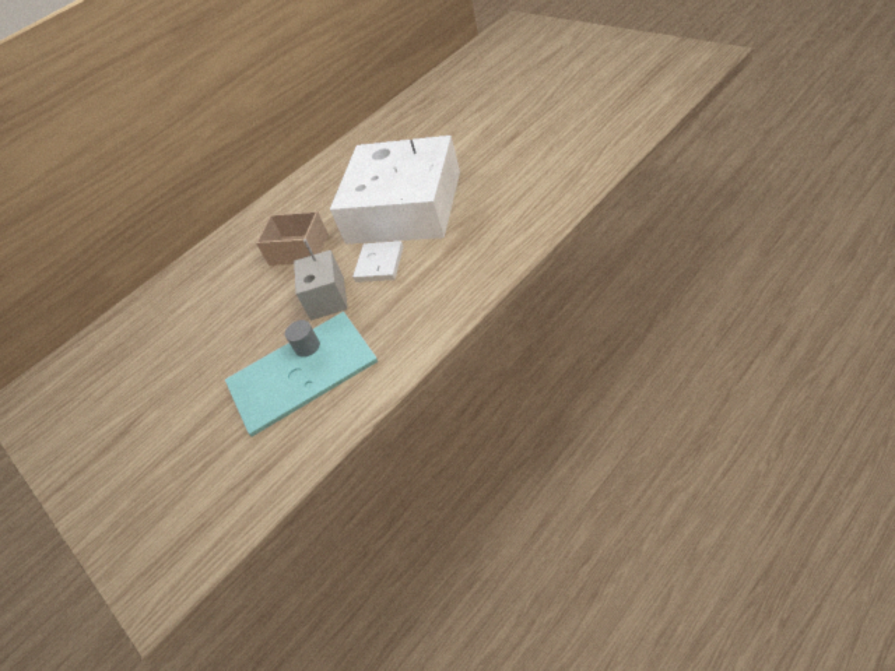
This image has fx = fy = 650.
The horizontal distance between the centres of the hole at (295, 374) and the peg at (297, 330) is 5.1 centimeters.
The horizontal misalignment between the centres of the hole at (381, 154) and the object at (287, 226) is 20.8 centimeters.
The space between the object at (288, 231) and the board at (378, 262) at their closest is 8.3 centimeters.
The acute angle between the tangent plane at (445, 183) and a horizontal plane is 88 degrees.
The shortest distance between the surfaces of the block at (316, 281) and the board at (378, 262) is 1.8 centimeters.
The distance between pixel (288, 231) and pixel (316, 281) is 22.6 centimeters.
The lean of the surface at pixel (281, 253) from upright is 0 degrees.
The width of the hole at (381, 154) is 3.5 centimeters.
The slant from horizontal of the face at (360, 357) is 1 degree.
